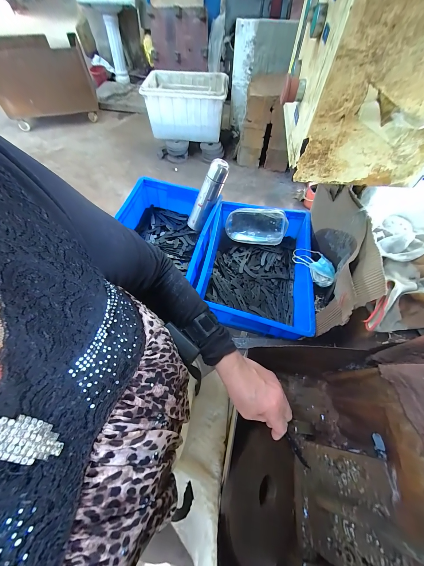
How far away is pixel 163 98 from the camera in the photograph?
5.487 ft

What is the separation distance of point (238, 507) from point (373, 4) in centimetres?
64.5

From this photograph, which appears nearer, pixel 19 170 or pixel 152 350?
pixel 19 170

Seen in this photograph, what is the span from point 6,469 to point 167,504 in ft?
0.468

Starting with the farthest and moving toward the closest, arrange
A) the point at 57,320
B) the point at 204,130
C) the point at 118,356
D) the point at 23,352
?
the point at 204,130 > the point at 118,356 > the point at 57,320 > the point at 23,352

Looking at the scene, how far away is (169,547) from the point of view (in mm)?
890

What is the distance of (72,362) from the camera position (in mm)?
163

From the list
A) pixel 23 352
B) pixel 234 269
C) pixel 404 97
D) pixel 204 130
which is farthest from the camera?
pixel 204 130

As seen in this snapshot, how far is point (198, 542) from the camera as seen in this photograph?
1.281 feet

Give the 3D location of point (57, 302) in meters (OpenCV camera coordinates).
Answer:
(-0.115, 0.014, 0.159)

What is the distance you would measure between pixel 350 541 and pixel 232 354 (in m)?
0.322

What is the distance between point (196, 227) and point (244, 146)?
4.816 ft

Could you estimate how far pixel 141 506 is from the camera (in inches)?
6.53

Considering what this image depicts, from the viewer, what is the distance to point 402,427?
0.982 ft

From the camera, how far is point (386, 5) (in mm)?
201

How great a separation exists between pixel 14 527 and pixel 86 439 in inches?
1.89

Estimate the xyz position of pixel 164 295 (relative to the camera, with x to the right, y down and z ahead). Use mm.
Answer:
(-74, 20, 336)

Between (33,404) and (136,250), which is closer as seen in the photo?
(33,404)

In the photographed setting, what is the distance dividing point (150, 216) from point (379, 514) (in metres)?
0.899

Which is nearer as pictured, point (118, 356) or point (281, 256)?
point (118, 356)

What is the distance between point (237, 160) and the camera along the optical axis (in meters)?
1.883

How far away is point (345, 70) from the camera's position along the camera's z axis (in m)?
0.238

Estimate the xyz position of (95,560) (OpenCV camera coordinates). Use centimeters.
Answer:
(-7.5, 17.9, 13.9)
